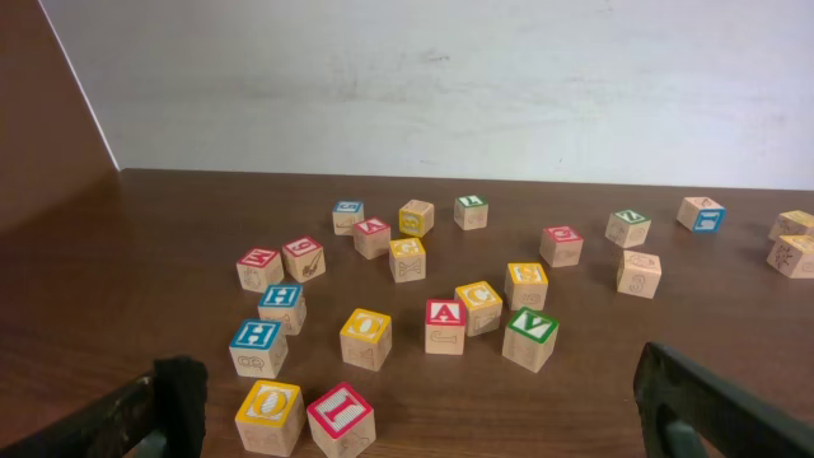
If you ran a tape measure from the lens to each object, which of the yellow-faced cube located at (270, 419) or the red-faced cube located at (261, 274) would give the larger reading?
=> The red-faced cube.
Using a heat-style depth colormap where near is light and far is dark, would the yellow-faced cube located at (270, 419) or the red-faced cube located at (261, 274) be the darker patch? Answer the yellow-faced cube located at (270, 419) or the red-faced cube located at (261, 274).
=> The red-faced cube.
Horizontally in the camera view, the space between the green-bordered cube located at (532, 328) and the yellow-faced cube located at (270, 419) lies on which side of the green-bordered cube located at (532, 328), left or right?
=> Left.
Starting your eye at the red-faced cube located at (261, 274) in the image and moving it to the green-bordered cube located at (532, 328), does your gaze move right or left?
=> Right.
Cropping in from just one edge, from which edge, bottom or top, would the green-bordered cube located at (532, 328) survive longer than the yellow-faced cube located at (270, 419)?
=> Bottom.
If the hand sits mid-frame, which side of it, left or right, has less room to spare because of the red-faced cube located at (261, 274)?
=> Left.
